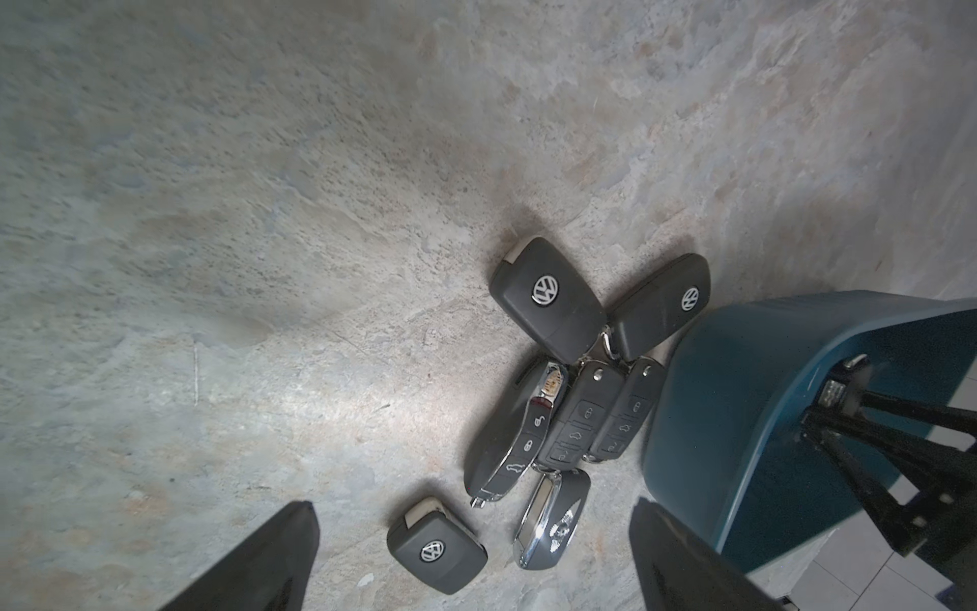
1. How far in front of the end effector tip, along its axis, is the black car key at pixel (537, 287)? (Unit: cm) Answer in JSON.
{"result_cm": 7.1}
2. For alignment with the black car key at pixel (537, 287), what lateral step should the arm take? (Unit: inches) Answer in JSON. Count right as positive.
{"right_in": 1.0}
